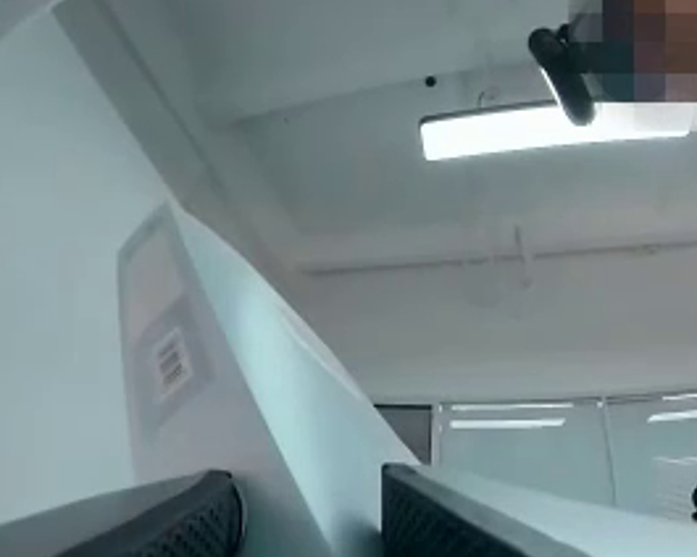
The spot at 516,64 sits 1.54 meters from the camera.
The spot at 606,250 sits 2.41 meters from the camera.
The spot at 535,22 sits 1.37 meters from the camera.
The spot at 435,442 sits 2.13 meters from the camera.
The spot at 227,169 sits 1.93 meters from the camera.
